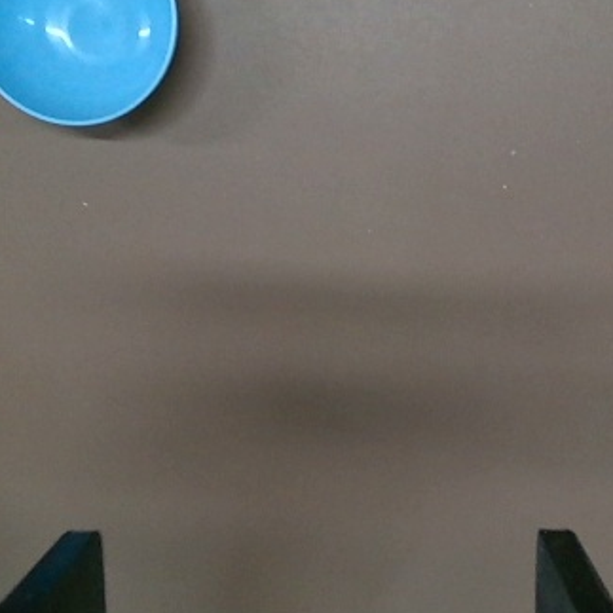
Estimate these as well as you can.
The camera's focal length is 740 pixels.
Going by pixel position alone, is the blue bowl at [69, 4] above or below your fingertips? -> above
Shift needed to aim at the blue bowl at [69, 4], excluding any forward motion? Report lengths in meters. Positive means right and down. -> -0.191, -0.210
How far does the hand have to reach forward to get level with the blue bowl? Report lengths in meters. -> 0.346
